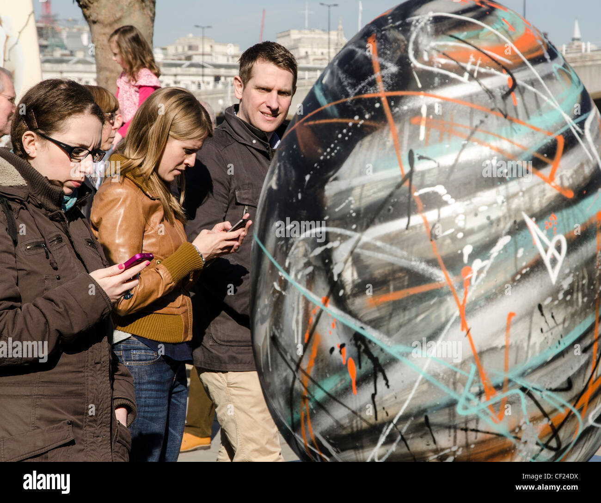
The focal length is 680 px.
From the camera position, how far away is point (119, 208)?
260 cm

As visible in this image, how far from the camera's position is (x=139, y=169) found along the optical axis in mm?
2742

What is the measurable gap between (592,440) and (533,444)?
267 millimetres

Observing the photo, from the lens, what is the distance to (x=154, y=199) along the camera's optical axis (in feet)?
9.02

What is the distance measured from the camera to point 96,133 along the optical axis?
2.19 m

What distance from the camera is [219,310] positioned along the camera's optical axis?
3.00 meters

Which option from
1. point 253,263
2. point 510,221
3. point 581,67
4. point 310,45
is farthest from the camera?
point 310,45

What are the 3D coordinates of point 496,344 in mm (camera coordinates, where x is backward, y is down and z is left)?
(-1586, 215, -456)

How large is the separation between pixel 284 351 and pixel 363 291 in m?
0.30

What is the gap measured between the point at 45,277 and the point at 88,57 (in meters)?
66.1

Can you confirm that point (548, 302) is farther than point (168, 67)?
No

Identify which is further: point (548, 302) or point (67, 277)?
point (67, 277)

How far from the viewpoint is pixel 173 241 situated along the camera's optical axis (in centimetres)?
280

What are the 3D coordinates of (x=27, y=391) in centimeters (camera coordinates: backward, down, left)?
(-199, 41, 80)

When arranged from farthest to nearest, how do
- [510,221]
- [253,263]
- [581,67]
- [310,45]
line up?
1. [310,45]
2. [581,67]
3. [253,263]
4. [510,221]

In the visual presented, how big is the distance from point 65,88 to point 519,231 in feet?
4.77

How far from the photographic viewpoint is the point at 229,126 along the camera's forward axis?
3139 millimetres

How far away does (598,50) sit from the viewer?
1014 inches

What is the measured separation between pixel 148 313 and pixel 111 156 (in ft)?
2.22

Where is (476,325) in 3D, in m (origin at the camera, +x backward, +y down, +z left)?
(-1.57, 0.17, -0.41)

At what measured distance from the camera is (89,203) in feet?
11.5

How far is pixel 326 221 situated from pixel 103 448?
1.05 metres

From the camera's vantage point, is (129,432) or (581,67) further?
(581,67)
